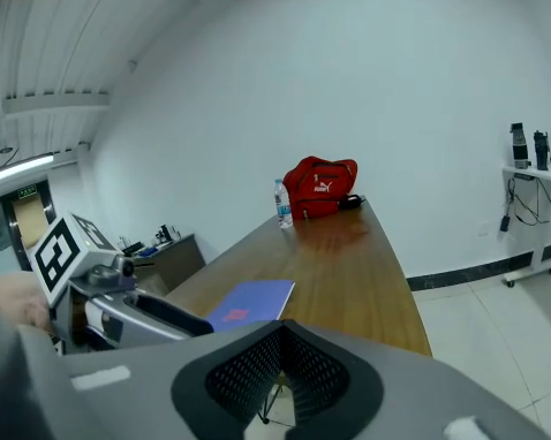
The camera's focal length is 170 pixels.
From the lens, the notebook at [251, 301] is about 311mm away.
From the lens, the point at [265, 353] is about 74mm away.
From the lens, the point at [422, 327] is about 142mm away.
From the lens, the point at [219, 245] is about 1483mm away.
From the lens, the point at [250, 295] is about 330mm away.
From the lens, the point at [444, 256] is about 815mm away.
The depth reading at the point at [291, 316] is 248mm.
